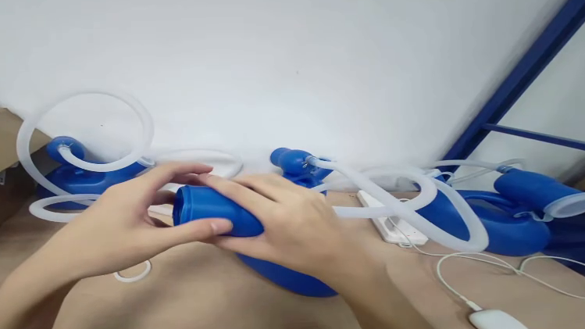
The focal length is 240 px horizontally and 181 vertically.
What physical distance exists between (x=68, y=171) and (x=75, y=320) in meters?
0.379

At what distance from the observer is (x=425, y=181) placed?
38.9cm

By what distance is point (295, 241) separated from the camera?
183 millimetres

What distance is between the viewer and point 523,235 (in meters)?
0.566

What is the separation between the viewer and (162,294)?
286 millimetres

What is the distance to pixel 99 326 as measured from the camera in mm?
218

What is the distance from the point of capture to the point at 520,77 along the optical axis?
71.6 centimetres

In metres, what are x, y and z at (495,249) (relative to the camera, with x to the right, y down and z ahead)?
(0.397, 0.233, 0.580)

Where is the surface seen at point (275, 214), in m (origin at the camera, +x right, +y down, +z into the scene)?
(-0.013, 0.049, 0.179)

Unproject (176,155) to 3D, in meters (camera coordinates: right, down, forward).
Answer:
(-0.282, -0.032, 0.552)

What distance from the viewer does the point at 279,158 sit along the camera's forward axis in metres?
0.539

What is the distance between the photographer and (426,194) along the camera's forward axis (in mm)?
355

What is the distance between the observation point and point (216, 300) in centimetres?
29.7

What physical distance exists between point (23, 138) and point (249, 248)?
452 millimetres
